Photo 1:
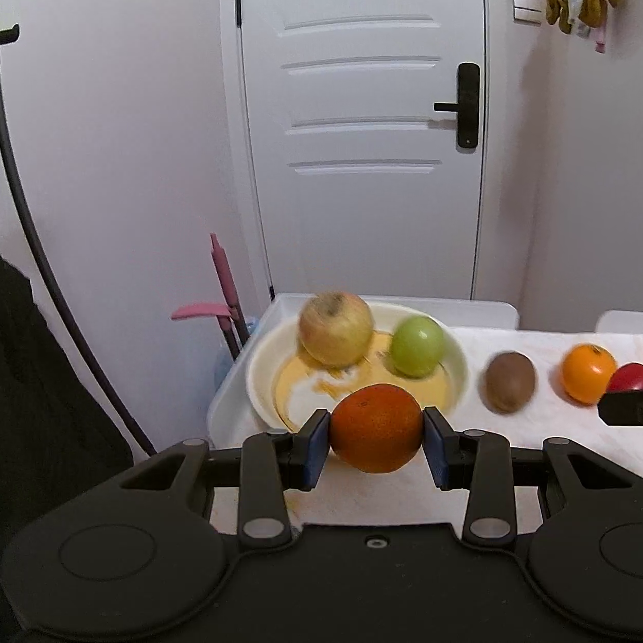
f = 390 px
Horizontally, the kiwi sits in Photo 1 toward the right.
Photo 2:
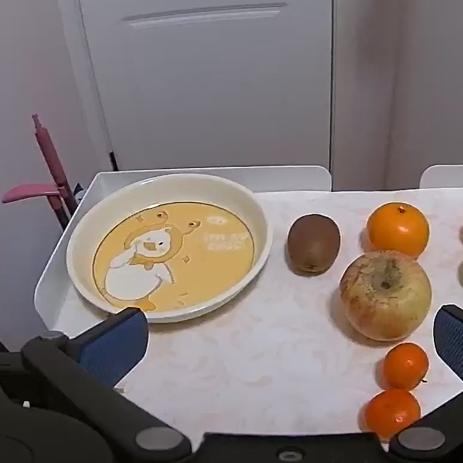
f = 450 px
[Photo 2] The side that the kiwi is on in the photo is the right.
